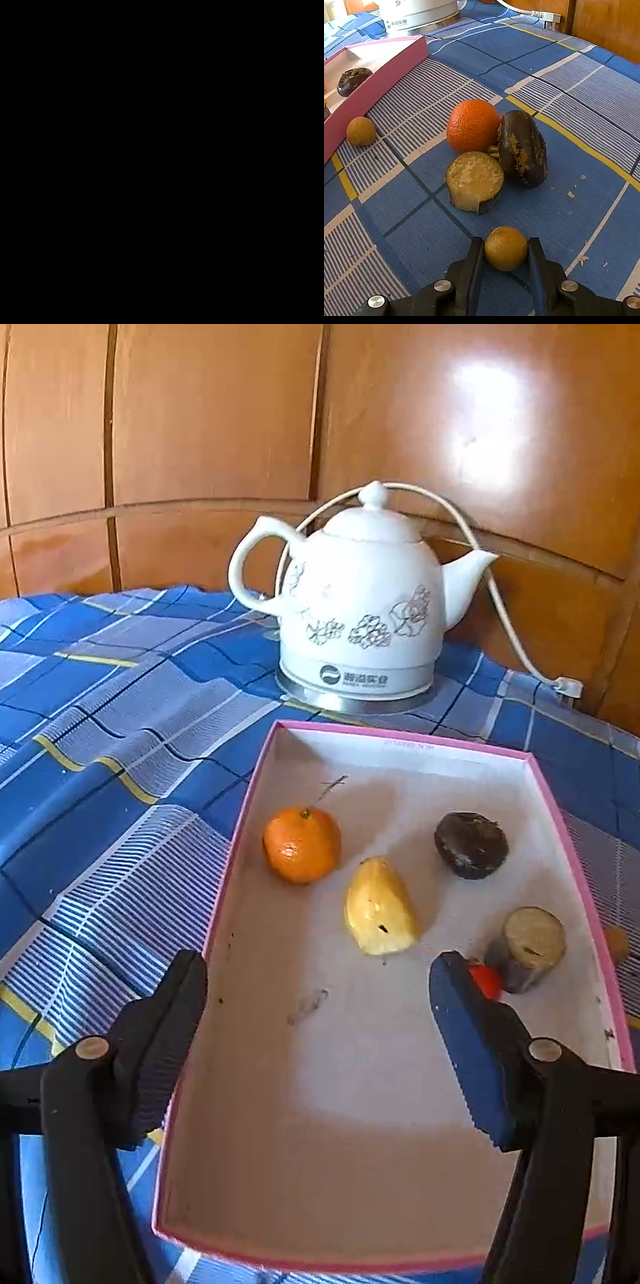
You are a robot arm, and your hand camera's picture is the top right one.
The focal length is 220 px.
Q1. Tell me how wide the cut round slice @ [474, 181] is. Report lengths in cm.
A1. Approx. 3.2cm

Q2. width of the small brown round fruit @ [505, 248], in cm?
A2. Approx. 2.3cm

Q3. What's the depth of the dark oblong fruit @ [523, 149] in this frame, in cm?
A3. Approx. 11.6cm

